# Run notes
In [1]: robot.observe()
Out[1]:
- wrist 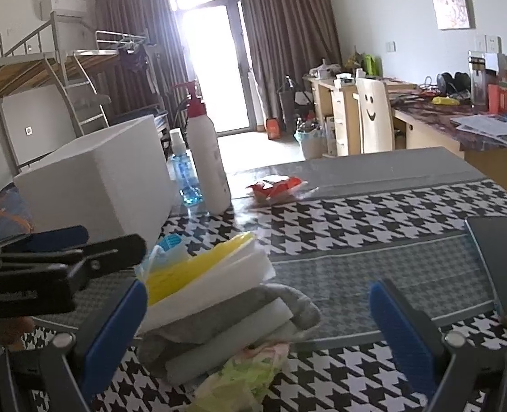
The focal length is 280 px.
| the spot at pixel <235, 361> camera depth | 0.17 m |
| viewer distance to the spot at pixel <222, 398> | 0.13 m |
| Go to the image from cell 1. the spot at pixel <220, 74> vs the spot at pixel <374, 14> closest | The spot at pixel <374, 14> |
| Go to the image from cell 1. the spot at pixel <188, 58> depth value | 3.34 m |
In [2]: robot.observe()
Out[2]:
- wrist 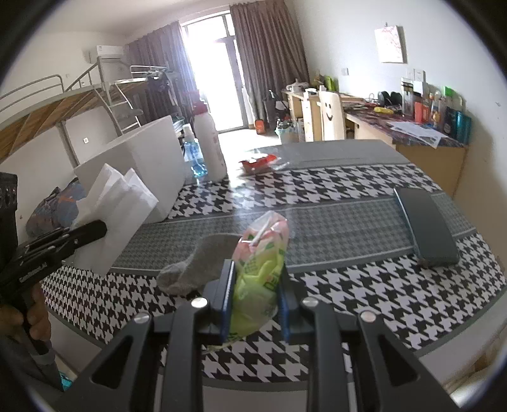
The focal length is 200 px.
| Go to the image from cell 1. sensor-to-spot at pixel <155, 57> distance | 3.11 m |
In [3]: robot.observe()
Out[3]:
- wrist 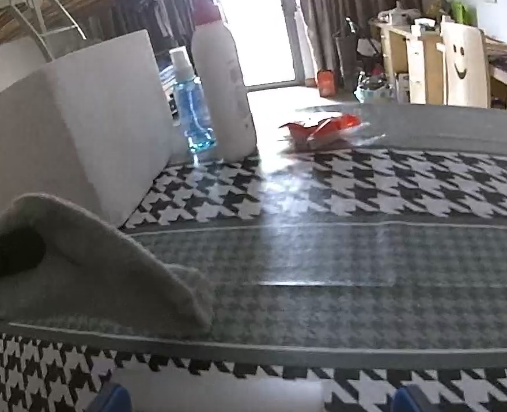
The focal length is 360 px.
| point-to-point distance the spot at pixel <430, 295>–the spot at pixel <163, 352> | 0.15 m |
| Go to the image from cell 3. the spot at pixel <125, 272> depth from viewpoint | 0.15 m |
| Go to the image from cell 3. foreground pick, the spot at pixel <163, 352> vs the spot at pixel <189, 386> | The spot at pixel <189, 386> |
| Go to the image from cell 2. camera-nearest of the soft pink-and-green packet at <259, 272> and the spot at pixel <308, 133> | The soft pink-and-green packet at <259, 272> |
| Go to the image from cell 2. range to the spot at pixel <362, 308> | 0.15 m |
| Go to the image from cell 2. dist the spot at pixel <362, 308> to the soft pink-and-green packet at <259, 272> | 0.13 m |
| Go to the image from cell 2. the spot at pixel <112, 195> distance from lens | 0.14 m |
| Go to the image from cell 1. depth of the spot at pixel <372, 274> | 0.25 m |
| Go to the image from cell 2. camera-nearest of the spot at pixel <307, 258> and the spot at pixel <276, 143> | The spot at pixel <307, 258> |
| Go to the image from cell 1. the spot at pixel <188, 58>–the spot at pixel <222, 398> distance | 3.95 m |
